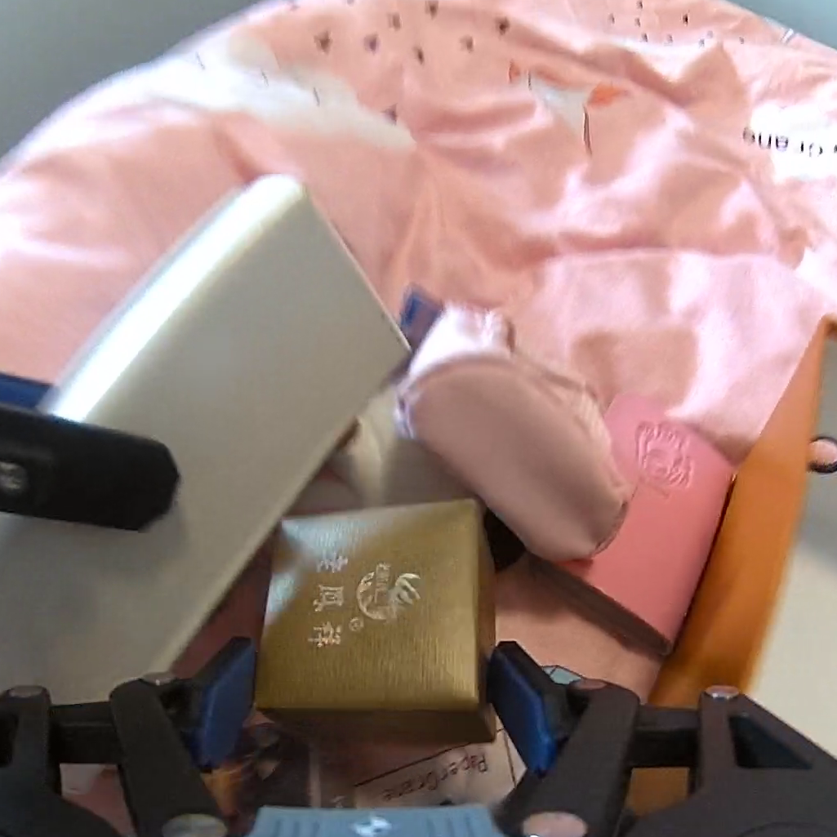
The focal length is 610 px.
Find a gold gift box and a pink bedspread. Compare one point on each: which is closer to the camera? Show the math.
Gold gift box: pixel (379, 623), depth ≈ 13.4 cm
Pink bedspread: pixel (606, 155), depth ≈ 36.9 cm
Comparison: 13.4 < 36.9
Closer to the camera: gold gift box
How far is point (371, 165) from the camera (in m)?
0.31
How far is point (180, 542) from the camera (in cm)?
12.8
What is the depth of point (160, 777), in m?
0.07
